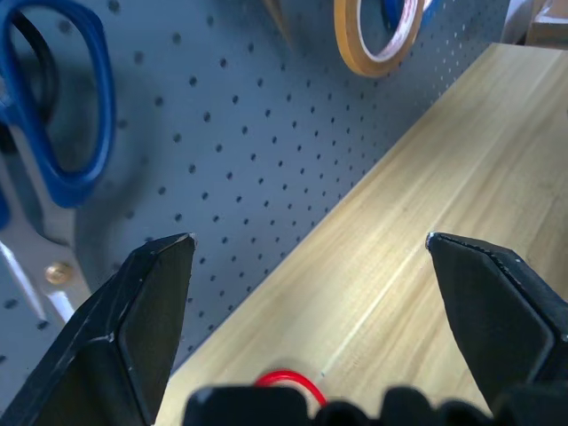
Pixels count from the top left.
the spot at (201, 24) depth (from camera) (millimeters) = 187
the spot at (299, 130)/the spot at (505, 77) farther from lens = spot at (505, 77)
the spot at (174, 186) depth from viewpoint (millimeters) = 217
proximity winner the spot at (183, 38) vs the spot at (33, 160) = spot at (33, 160)
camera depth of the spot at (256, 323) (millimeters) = 308
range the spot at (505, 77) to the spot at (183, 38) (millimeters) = 497
